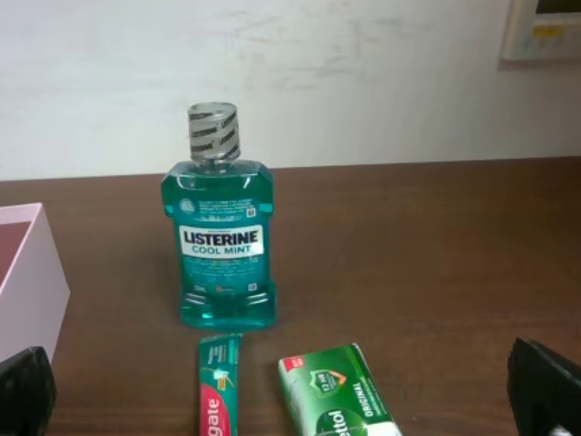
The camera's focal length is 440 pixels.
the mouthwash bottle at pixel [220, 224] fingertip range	22 cm.
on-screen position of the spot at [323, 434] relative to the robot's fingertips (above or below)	Below.
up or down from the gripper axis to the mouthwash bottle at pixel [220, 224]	Down.
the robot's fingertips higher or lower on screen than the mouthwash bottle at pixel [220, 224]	Lower.
